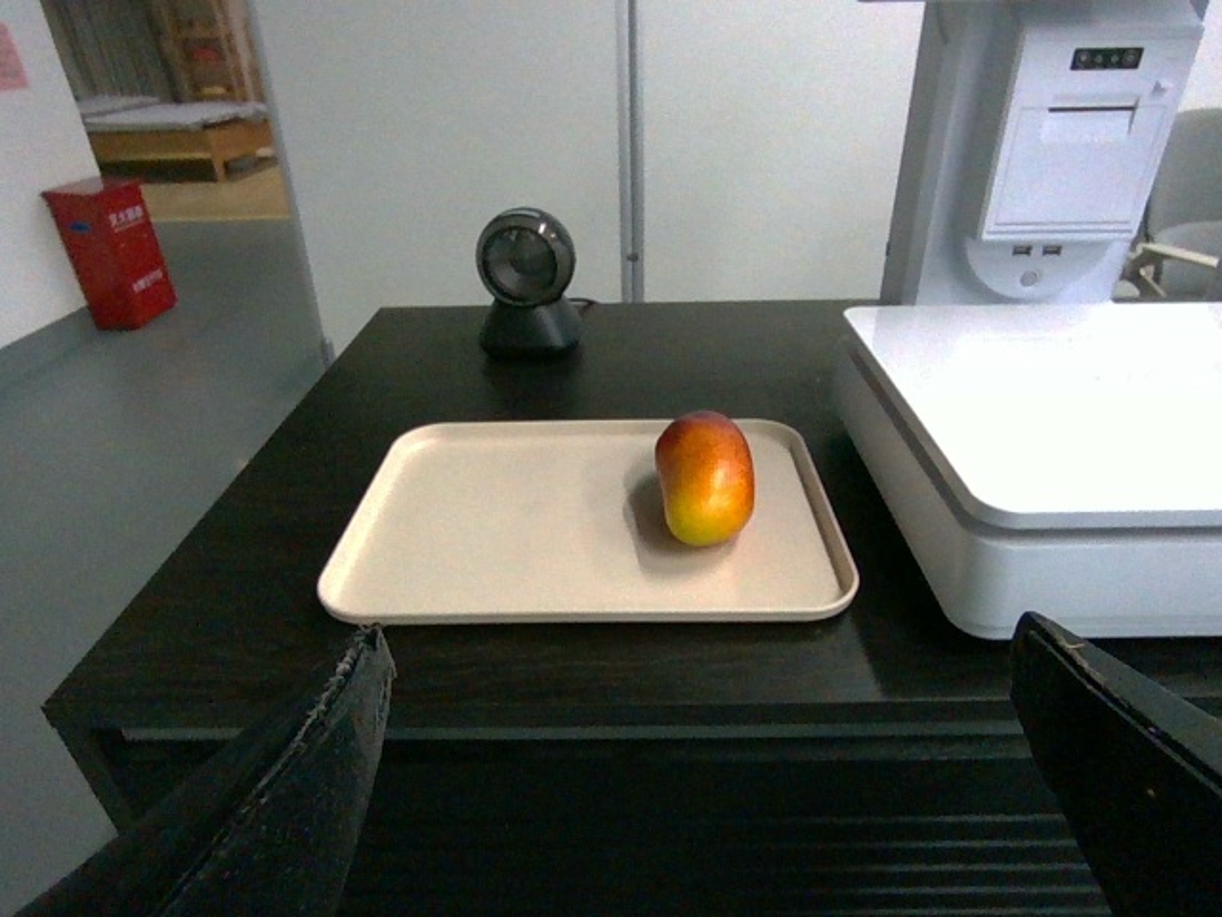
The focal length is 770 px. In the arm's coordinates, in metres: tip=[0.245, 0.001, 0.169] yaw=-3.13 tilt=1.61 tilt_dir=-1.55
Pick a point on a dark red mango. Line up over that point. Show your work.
Dark red mango: pixel (707, 478)
Spot straight below the gripper: below the image
Offset right in the image ≈ 0.037 m
Offset up in the image ≈ 0.312 m
Image right, in the arm's axes = (cos(yaw), sin(yaw)) = (cos(-3.13), sin(-3.13)) = (-1.000, -0.012)
Image up, in the arm's axes = (-sin(yaw), cos(yaw)) = (0.012, -1.000)
Move = offset right × image right + offset up × image up = 0.037 × (-1.000, -0.012) + 0.312 × (0.012, -1.000) = (-0.033, -0.312) m
Goal = tip + move = (0.245, 0.001) + (-0.033, -0.312) = (0.212, -0.311) m
Length of the move = √((-0.033)² + (-0.312)²) = 0.314 m
Lined up already (within 0.02 m)? 0.314 ≥ 0.02, so no
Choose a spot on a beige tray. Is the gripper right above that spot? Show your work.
Beige tray: pixel (514, 535)
Spot straight below the gripper: below the image
Offset right in the image ≈ -0.080 m
Offset up in the image ≈ 0.327 m
Image right, in the arm's axes = (cos(yaw), sin(yaw)) = (cos(-3.13), sin(-3.13)) = (-1.000, -0.012)
Image up, in the arm's axes = (-sin(yaw), cos(yaw)) = (0.012, -1.000)
Move = offset right × image right + offset up × image up = -0.080 × (-1.000, -0.012) + 0.327 × (0.012, -1.000) = (0.084, -0.326) m
Goal = tip + move = (0.245, 0.001) + (0.084, -0.326) = (0.329, -0.325) m
Length of the move = √(0.084² + (-0.326)²) = 0.337 m
Lined up (within 0.02 m)? 0.337 ≥ 0.02, so no
